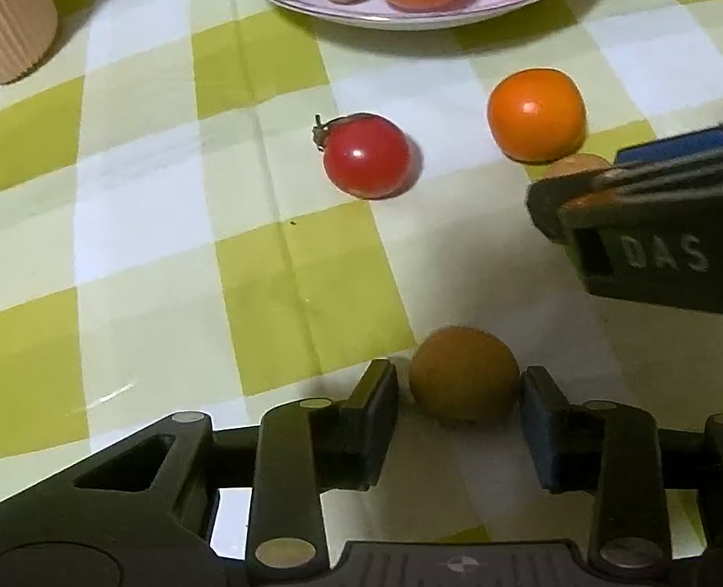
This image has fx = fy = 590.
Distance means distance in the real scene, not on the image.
est. distance point (16, 140) to point (551, 495)	26.3 centimeters
depth separation point (551, 495) to point (574, 136)	3.0 centimeters
point (452, 322) to point (574, 136) straight line	7.6 centimeters
point (36, 393)–point (219, 241) distance	8.8 centimeters
nearer to lens (point (174, 451) / point (219, 241))	Point (174, 451)
camera range to point (452, 322)	18.0 centimeters
point (16, 140) depth value	23.4 centimeters
